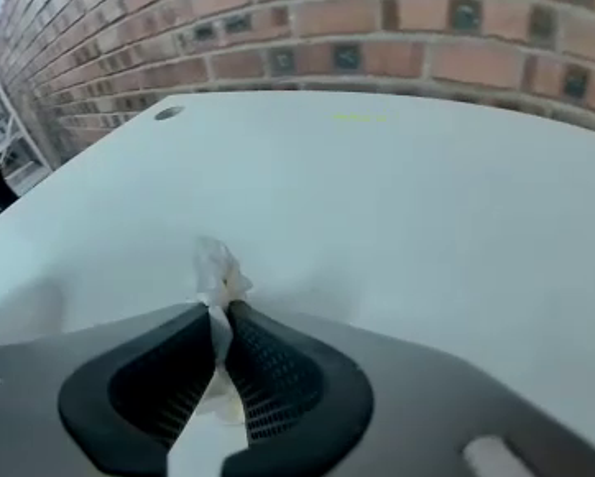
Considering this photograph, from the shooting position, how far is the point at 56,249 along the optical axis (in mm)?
165

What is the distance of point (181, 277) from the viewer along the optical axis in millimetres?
154

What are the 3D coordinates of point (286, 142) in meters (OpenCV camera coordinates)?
(-0.008, -0.101, 0.252)

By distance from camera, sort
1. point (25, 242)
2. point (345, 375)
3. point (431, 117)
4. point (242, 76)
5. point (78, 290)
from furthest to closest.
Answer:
point (242, 76)
point (431, 117)
point (25, 242)
point (78, 290)
point (345, 375)

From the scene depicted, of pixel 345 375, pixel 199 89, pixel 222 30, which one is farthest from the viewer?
pixel 199 89

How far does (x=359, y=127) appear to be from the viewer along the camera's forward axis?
10.27 inches

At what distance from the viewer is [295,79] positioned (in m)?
0.35

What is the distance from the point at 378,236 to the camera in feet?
0.56

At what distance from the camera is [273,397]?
0.264 feet

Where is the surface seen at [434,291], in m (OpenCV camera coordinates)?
(0.078, 0.032, 0.144)

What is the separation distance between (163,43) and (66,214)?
400 mm

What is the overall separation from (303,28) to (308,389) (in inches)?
15.48

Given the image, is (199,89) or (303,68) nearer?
(303,68)

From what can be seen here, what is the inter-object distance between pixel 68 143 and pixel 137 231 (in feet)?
4.50

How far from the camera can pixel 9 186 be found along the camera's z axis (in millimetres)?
644

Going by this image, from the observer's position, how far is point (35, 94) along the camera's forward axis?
0.66 m

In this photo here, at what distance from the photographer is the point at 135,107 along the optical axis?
0.51 meters

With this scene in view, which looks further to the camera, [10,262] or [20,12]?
[20,12]

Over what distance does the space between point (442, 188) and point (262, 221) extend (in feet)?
0.47

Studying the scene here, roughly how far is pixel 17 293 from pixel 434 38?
20.81 inches

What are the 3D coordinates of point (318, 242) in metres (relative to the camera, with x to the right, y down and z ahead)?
(0.014, 0.003, 0.170)

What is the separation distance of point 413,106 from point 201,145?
271 millimetres

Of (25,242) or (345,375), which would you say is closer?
(345,375)
